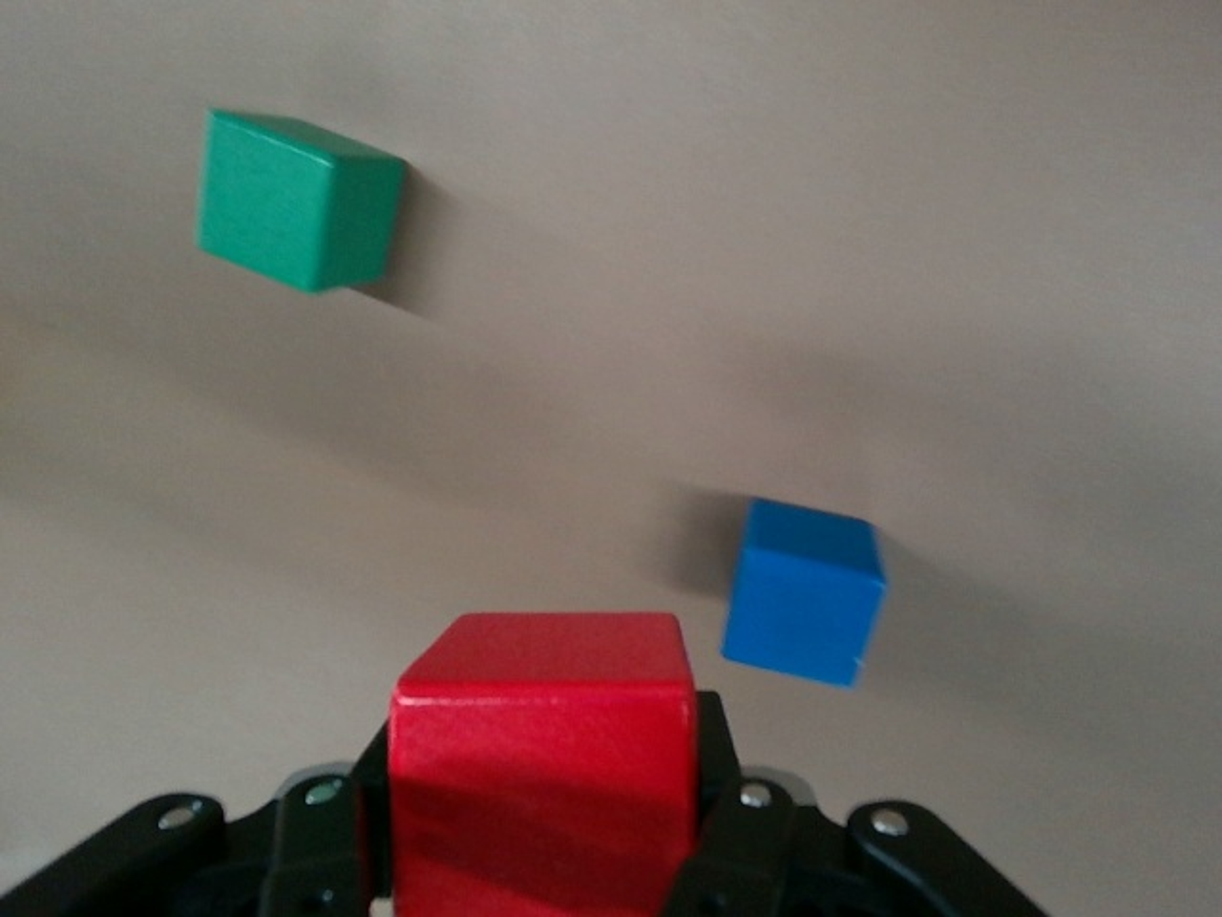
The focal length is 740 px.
### What's the actual width across the blue cube?
a. 5.2 centimetres
b. 8.2 centimetres
c. 3.3 centimetres
a

### Which is closer: the red block, the blue cube?
a. the red block
b. the blue cube
a

